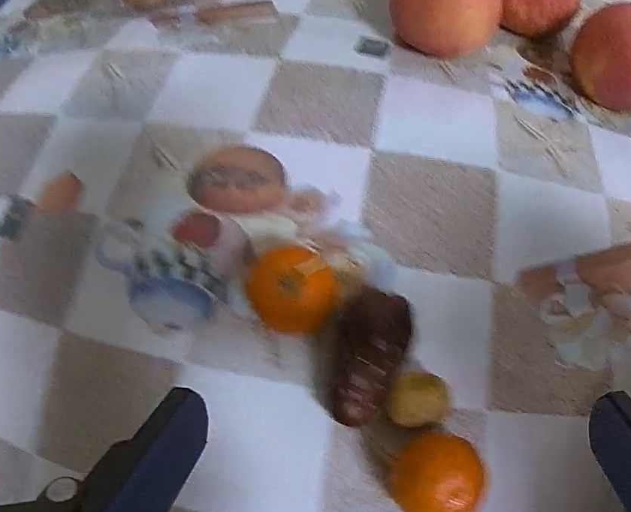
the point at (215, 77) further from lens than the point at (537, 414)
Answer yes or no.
yes
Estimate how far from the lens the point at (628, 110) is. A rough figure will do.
approx. 25 centimeters
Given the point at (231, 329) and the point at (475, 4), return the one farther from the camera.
the point at (475, 4)
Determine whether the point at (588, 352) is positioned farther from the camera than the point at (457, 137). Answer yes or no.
no
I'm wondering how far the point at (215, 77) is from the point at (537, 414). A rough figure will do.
approx. 25 centimeters
